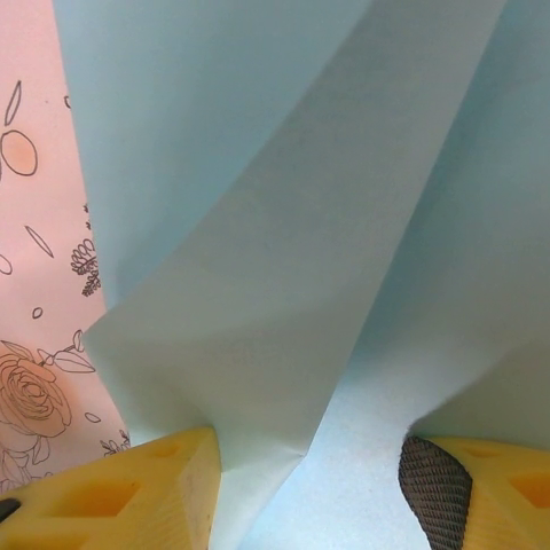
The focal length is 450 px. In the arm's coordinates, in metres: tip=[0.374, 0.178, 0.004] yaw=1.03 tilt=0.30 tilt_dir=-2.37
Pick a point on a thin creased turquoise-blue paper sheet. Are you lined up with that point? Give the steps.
Thin creased turquoise-blue paper sheet: at (482, 343)
Where the gripper would land: (327, 445)
Error right in the image ≈ 0.027 m
Error up in the image ≈ 0.030 m
Image right, in the arm's axes = (cos(yaw), sin(yaw)) = (cos(1.03), sin(1.03)) = (0.515, 0.857)
Image up, in the arm's axes = (-sin(yaw), cos(yaw)) = (-0.857, 0.515)
Move = error right × image right + error up × image up = 0.027 × (0.515, 0.857) + 0.030 × (-0.857, 0.515) = (-0.012, 0.039) m
Goal = tip + move = (0.374, 0.178) + (-0.012, 0.039) = (0.362, 0.217) m
Length of the move = √((-0.012)² + 0.039²) = 0.041 m
Lined up (within 0.02 m)? 0.041 ≥ 0.02, so no
